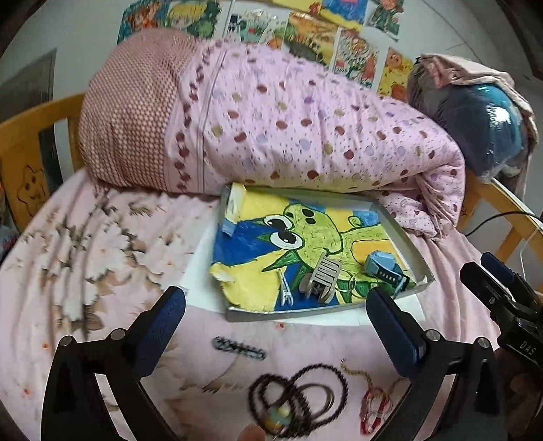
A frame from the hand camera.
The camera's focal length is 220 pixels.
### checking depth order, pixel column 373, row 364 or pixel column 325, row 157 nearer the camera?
pixel column 373, row 364

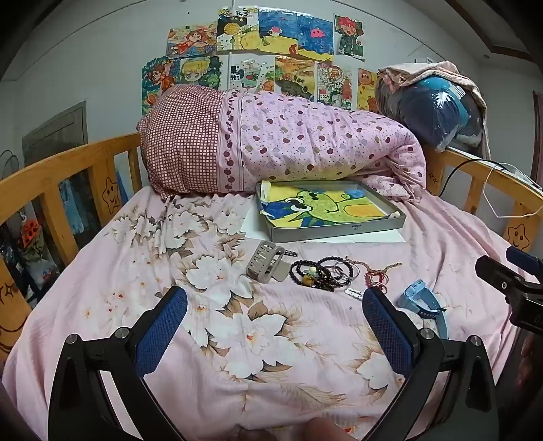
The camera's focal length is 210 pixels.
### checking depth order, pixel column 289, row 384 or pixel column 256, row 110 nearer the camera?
pixel column 289, row 384

